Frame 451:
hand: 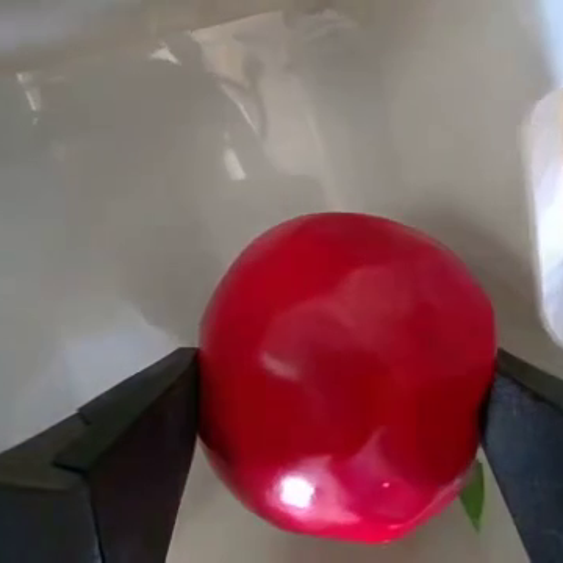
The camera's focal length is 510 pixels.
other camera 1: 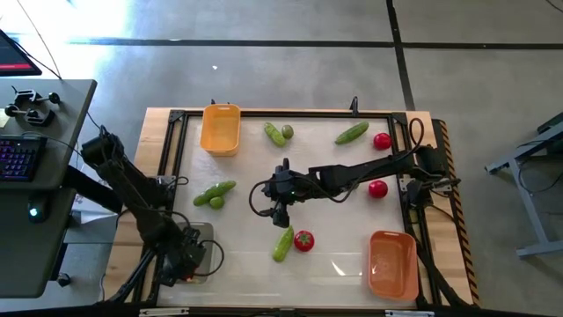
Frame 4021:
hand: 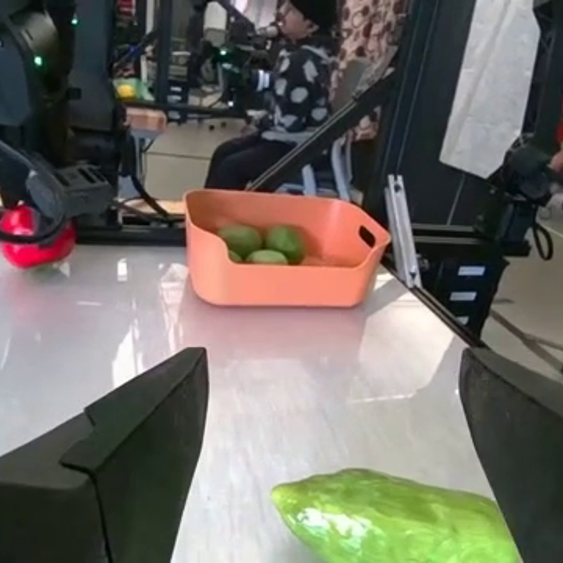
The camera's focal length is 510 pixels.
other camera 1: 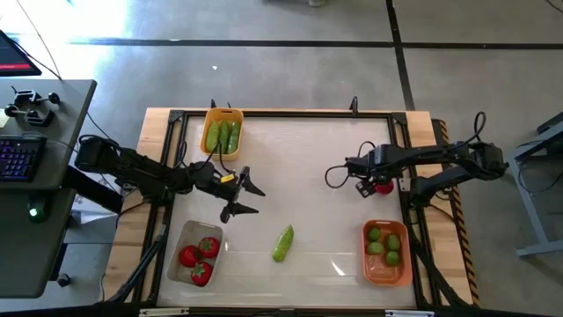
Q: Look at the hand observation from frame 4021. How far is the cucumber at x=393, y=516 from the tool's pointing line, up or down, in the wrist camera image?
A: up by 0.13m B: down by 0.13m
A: B: down by 0.13m
